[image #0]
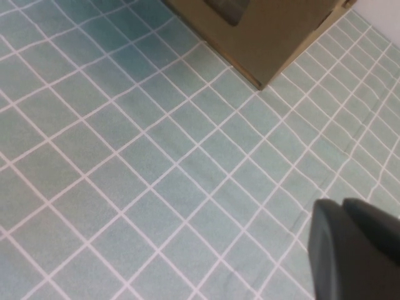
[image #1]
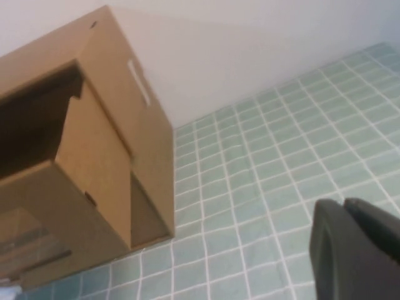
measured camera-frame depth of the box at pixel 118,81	55.9 cm
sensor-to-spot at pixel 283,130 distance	66.7 cm
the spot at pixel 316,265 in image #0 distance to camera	11.2 cm
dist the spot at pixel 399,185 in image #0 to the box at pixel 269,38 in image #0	26.7 cm
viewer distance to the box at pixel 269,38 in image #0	43.8 cm
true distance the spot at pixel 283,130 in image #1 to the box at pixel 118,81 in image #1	29.7 cm
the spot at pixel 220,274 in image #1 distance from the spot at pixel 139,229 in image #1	13.9 cm
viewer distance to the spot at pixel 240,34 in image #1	75.1 cm
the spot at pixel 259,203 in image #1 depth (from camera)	53.9 cm
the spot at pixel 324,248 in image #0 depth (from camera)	10.3 cm
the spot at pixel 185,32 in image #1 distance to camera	73.8 cm
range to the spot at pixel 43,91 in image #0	37.5 cm
